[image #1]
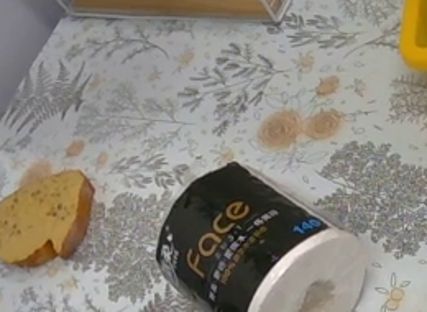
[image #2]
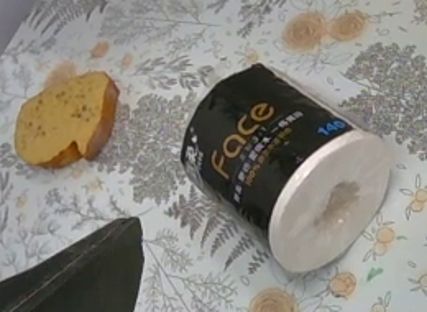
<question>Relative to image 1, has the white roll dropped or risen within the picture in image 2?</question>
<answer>risen</answer>
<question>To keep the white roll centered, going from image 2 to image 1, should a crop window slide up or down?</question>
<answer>down</answer>
